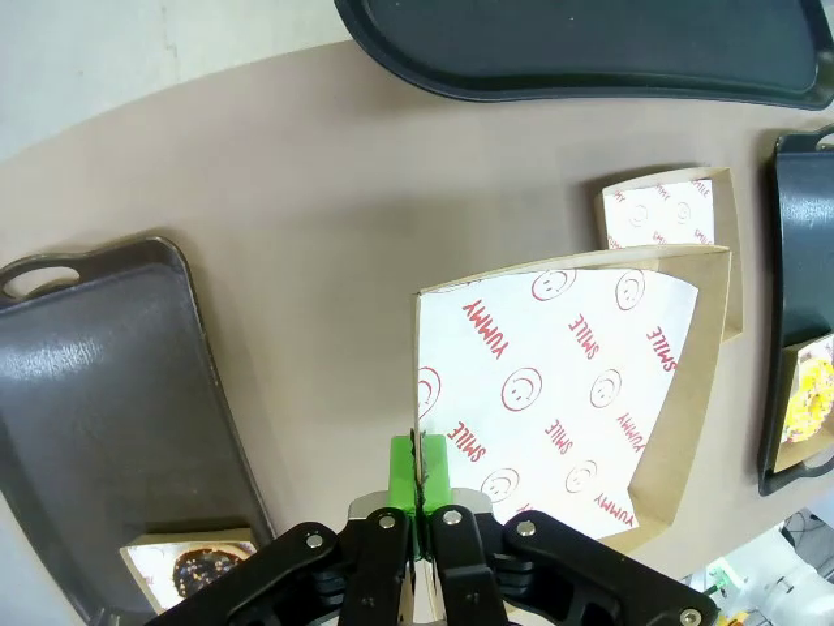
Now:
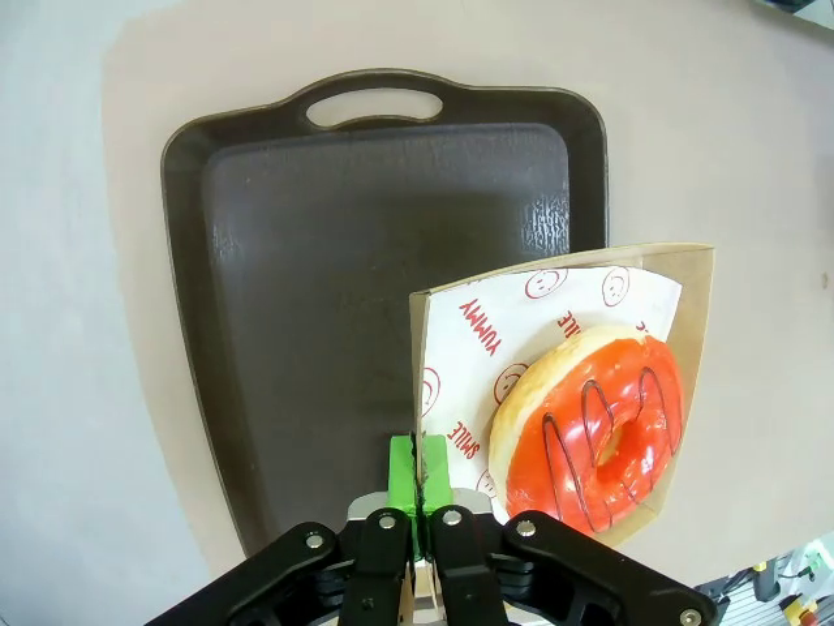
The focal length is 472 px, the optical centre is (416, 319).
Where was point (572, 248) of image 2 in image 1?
[207, 369]
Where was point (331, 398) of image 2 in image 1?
[85, 499]
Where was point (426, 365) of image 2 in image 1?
moved
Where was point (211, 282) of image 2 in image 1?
out of view
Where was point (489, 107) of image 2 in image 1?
[107, 263]
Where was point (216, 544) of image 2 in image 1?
[67, 607]
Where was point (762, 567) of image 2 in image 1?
hidden
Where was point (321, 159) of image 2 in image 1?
[26, 323]
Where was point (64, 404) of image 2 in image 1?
out of view
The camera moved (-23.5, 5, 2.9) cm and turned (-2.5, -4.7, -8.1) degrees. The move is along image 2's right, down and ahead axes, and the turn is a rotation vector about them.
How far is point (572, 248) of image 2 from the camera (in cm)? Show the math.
Match in image 1: (207, 369)
Lens distortion: too large to triangulate
Depth: about 30.6 cm
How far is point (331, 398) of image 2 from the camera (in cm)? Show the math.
Match in image 1: (85, 499)
Lens distortion: too large to triangulate
Depth: about 34.0 cm
